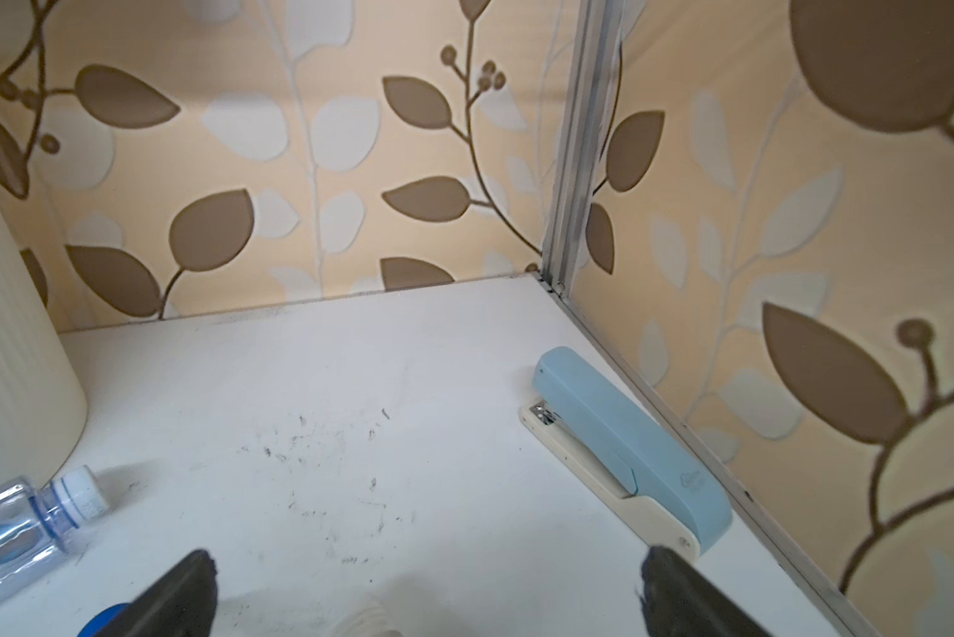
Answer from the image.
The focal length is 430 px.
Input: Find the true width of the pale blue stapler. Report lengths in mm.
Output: 63 mm
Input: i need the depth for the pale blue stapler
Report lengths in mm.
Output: 277 mm
